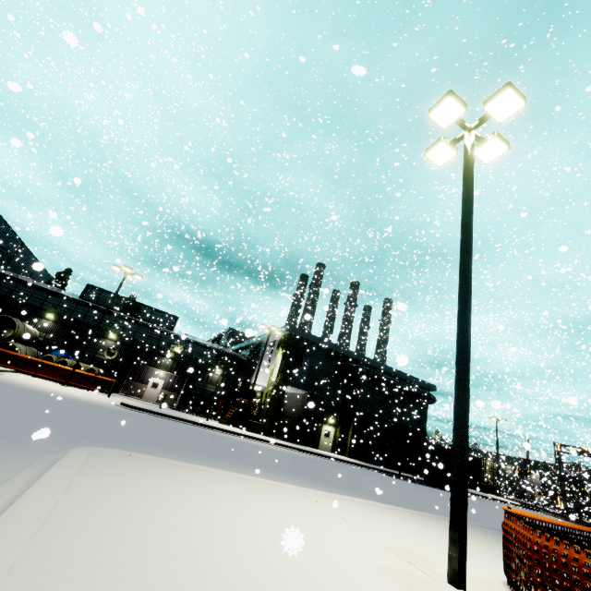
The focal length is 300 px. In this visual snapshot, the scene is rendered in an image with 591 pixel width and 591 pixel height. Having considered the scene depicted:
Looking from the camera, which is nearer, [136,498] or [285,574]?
[285,574]

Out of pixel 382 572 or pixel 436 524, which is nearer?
pixel 382 572

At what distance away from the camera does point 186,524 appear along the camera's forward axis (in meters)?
3.69

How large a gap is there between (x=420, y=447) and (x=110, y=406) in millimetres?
25071

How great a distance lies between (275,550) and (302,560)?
1.13 feet

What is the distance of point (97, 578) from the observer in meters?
2.29

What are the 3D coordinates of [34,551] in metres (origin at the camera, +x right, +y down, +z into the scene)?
(-2.12, 2.08, 2.40)

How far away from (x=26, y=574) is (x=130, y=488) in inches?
99.7

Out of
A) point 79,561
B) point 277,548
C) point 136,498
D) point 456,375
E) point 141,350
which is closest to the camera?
point 79,561

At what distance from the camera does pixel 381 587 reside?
3.50 m

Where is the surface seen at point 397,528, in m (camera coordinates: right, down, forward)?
(2.28, 5.22, 6.61)

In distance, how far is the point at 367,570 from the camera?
3.91 metres

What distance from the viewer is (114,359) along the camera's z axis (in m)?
28.9

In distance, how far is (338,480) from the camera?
13820 millimetres

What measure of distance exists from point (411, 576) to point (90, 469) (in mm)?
5072

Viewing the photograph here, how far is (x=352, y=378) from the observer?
33.6 meters

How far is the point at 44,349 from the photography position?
96.1 ft

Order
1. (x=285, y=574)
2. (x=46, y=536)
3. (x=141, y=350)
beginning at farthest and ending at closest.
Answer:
(x=141, y=350) → (x=285, y=574) → (x=46, y=536)

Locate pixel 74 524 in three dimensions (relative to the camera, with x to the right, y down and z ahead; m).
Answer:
(-2.21, 2.29, 2.95)

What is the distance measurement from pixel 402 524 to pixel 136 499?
6.27 m

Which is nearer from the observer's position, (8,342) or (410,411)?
(8,342)

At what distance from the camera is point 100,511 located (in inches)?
134

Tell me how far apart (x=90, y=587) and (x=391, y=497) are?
14.3 meters
